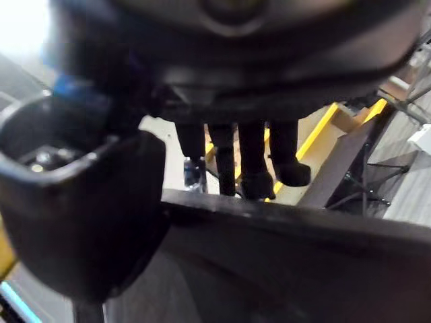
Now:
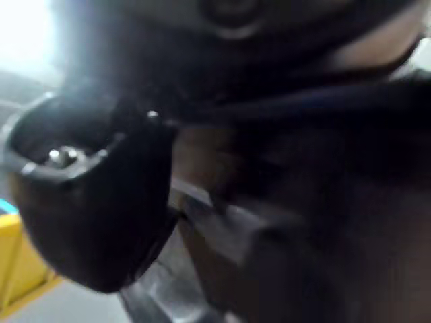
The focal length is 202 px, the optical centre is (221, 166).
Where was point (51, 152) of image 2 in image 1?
moved
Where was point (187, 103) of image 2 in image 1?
moved
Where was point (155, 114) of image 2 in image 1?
moved
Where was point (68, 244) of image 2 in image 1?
on the gripper
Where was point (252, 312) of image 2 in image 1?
out of view
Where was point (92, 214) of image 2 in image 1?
on the gripper
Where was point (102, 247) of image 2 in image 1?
on the gripper
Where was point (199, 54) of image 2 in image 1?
moved
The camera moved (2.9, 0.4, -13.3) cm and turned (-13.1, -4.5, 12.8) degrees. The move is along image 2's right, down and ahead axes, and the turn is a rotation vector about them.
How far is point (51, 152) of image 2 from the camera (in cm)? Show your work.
Same point in image 1: it moved, so can't triangulate
Estimated depth ≈ 4.4 cm
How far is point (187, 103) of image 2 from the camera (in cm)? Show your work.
Same point in image 1: it moved, so can't triangulate
Estimated depth ≈ 5.0 cm
